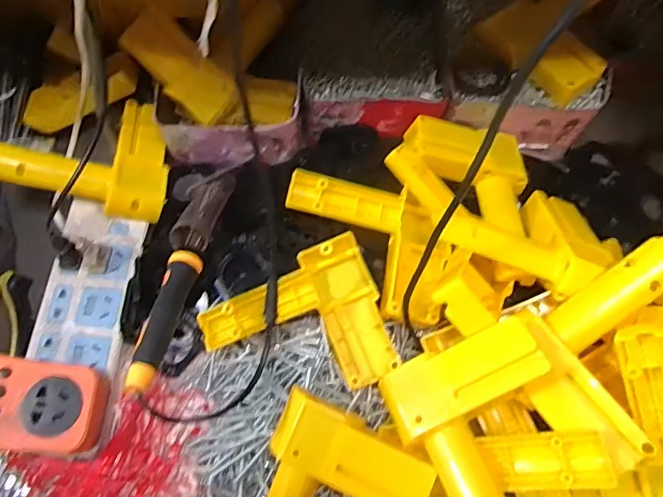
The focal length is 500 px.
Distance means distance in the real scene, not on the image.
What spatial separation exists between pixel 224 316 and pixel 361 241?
5.45 inches

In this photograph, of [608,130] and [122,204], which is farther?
[608,130]

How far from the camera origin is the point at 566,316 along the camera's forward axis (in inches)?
14.82

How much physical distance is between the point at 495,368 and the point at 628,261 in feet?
0.419

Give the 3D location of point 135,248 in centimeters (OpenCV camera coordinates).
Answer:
(-17.8, 0.0, 44.5)

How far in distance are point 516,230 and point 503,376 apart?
5.88 inches

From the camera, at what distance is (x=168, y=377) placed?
415mm

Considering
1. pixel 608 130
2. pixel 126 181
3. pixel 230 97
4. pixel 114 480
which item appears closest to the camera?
pixel 114 480

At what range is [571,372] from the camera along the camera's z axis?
351 millimetres

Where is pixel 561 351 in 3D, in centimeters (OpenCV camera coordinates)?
(15.6, 6.9, 35.6)

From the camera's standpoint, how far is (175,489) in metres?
0.390

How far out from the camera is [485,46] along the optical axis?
0.479 meters

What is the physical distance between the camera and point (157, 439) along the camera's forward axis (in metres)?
0.396

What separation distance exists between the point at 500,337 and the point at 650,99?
37.2cm

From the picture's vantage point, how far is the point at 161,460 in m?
0.394

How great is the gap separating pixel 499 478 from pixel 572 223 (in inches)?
8.31

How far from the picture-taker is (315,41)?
537mm

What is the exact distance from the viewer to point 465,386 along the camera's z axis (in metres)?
0.347

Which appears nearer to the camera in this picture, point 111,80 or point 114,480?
point 114,480

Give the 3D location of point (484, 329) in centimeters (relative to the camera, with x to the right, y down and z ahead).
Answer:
(10.4, 5.5, 35.4)

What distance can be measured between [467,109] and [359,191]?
4.98 inches

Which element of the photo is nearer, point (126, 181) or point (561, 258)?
point (561, 258)

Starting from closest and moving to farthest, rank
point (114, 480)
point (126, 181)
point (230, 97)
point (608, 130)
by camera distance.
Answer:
point (114, 480) → point (126, 181) → point (230, 97) → point (608, 130)
